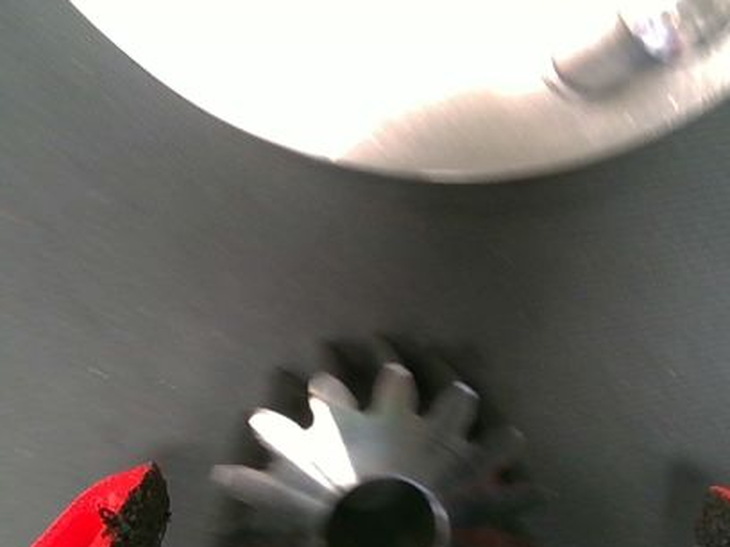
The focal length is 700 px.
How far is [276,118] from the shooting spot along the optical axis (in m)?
0.097

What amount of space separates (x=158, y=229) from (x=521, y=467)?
0.067 m

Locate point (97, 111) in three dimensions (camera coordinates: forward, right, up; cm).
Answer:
(10.2, -3.8, 2.3)

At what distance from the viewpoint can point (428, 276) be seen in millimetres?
107

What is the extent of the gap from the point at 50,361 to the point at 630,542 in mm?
98

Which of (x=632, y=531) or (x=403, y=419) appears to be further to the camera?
(x=632, y=531)

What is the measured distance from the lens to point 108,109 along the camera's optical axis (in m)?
0.102

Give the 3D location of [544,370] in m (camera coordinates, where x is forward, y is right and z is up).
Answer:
(0.109, 0.028, -0.016)

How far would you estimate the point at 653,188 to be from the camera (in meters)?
0.108

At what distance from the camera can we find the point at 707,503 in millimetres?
92

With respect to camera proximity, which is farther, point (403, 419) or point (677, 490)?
point (677, 490)

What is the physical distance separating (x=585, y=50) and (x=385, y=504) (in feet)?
0.202

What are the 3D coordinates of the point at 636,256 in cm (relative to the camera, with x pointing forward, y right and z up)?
(10.9, 4.2, 0.3)

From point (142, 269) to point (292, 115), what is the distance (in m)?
0.032

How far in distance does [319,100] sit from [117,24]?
0.093 ft

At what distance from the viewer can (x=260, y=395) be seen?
0.107 meters

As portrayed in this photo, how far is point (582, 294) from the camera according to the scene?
0.109 metres

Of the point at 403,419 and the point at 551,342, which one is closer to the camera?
the point at 403,419

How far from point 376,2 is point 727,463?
0.300ft

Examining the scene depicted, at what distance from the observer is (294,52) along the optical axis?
0.317 ft

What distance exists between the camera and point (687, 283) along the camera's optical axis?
110 millimetres
